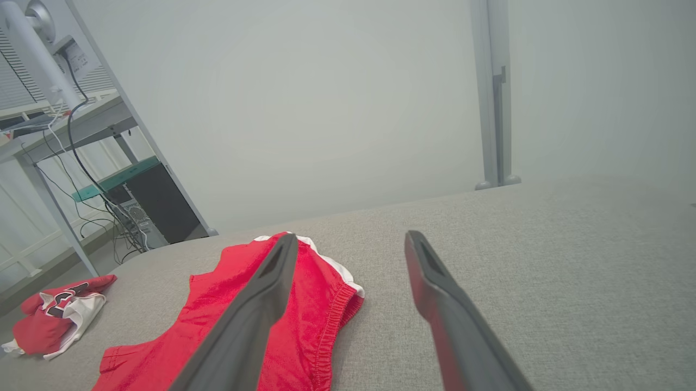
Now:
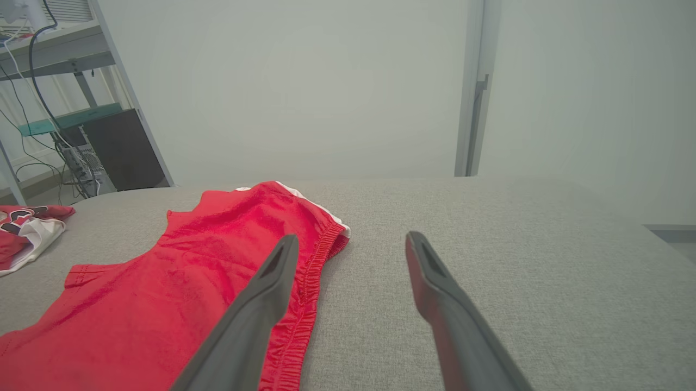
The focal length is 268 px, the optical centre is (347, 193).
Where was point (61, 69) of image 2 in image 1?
[103, 135]
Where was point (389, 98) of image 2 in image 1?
[399, 110]
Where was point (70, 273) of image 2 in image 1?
[103, 358]
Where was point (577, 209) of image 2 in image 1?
[638, 223]
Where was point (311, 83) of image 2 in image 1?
[317, 112]
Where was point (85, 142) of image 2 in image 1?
[129, 198]
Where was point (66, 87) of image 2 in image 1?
[112, 148]
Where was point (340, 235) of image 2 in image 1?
[353, 297]
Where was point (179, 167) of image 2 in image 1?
[209, 212]
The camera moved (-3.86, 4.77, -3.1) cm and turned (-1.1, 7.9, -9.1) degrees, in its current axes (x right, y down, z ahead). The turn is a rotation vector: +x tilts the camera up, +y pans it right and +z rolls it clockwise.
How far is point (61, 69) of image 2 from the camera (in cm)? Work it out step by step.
Match in image 1: (103, 135)
Lens distortion: too large to triangulate
Depth ≈ 98.6 cm
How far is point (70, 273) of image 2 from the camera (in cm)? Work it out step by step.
Match in image 1: (103, 358)
Lens distortion: too large to triangulate
Depth ≈ 29.6 cm
